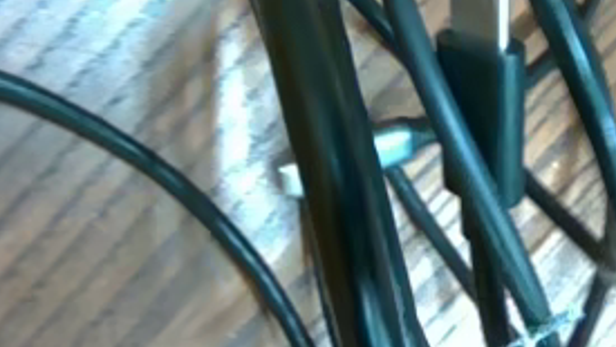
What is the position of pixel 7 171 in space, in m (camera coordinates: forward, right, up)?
(0.159, -0.057, 0.001)

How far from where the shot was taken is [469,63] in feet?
0.314

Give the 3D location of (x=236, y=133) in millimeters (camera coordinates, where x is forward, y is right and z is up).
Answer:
(168, -15, 9)

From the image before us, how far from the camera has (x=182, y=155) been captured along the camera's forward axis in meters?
0.166

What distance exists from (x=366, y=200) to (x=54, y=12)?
0.345 feet

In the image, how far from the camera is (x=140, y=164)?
0.162 meters

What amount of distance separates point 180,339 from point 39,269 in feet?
0.103

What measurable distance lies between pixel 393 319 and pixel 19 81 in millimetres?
108

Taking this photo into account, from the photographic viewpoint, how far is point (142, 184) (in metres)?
0.164

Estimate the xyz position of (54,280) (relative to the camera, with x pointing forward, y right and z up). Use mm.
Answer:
(161, -49, -21)

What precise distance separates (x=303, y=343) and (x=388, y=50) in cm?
7.1

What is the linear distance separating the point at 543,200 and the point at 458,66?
100 millimetres

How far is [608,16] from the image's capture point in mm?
188

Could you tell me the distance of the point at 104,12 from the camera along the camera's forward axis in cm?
16.1

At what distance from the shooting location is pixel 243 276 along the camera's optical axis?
0.555ft

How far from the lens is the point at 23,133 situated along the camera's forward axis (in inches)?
6.25

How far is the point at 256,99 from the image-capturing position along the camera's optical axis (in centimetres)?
16.8

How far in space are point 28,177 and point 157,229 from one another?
0.087ft
